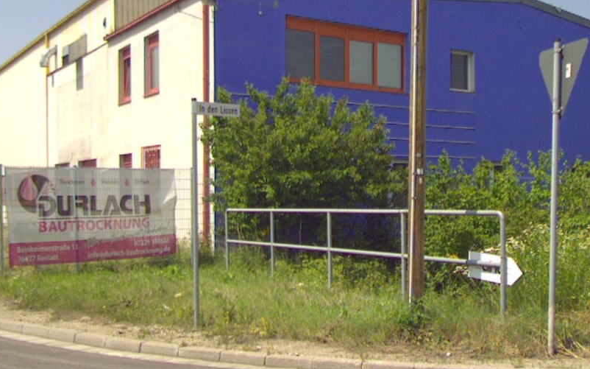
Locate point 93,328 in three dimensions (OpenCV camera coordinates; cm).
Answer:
(-244, 167, 865)

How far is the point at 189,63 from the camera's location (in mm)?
18432

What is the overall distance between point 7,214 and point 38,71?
2006cm

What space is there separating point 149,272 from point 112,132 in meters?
11.7

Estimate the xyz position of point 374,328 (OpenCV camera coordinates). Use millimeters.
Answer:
(869, 1530, 8057)

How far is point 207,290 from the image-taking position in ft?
34.6

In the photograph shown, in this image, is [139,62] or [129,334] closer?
[129,334]

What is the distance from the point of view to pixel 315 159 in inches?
646

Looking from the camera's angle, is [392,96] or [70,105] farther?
[70,105]

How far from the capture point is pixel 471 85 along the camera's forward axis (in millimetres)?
22283

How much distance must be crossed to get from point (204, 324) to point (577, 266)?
4972 mm

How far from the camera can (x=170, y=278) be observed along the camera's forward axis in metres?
11.8

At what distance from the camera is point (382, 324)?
26.6 feet

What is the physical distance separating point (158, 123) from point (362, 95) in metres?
5.63

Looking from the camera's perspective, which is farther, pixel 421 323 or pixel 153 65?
pixel 153 65

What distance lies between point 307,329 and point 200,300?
2086 mm

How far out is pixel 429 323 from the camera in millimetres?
8082

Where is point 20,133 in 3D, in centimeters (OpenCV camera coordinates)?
(-1310, -231, 3453)

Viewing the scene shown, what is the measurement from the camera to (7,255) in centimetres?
1301

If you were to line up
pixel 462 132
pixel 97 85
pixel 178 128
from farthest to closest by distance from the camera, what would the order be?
pixel 97 85
pixel 462 132
pixel 178 128

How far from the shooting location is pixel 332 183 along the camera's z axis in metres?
16.0

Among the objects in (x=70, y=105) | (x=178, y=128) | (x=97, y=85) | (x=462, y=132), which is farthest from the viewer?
(x=70, y=105)

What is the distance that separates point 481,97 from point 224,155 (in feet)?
31.4
